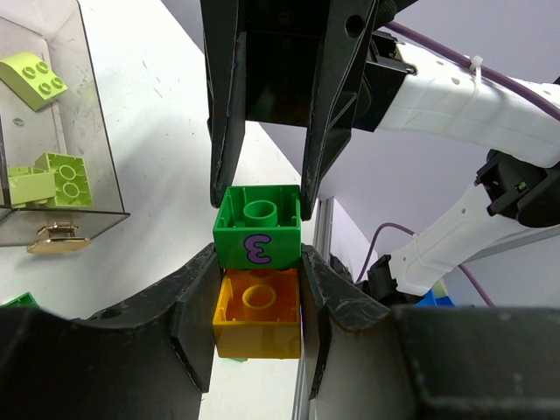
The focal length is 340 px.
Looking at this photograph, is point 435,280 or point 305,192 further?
point 435,280

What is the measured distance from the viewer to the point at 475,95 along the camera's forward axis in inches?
10.71

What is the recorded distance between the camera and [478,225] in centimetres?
40.2

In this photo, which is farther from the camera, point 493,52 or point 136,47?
point 493,52

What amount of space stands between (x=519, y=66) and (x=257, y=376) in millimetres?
634

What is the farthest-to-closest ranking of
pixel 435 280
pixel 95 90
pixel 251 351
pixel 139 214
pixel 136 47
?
1. pixel 435 280
2. pixel 136 47
3. pixel 139 214
4. pixel 95 90
5. pixel 251 351

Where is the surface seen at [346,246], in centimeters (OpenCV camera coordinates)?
(16.6, 7.5, 77.9)

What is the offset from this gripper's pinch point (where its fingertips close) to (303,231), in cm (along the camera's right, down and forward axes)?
(6.1, 1.7, 49.0)

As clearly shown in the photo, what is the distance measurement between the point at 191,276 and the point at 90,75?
0.280 metres

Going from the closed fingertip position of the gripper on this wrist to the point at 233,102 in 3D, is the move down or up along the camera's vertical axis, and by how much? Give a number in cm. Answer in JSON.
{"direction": "up", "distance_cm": 6.3}

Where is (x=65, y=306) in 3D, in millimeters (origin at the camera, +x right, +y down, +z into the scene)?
(-162, 73, 264)

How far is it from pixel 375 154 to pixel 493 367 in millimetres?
751

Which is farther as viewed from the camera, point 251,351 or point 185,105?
point 185,105

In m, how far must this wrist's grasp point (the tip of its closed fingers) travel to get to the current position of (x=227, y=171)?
0.037

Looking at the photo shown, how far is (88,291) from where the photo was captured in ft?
0.931

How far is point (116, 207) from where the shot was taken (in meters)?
0.271

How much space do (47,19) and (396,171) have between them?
659 millimetres

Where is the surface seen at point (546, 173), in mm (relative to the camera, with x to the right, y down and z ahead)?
(265, -38, 329)

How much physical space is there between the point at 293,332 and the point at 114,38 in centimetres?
45.8

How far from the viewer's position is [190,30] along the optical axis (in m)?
0.621

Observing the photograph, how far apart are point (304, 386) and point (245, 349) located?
1.260ft

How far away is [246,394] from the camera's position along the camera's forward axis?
377mm

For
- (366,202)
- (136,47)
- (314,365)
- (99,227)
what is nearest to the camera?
(314,365)

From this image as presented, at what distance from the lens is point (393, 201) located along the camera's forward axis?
811 millimetres

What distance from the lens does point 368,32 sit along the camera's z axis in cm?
15.5

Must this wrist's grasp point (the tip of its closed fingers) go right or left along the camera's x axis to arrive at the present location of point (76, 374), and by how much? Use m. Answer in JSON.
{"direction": "left", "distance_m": 0.020}

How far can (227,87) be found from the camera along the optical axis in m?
0.139
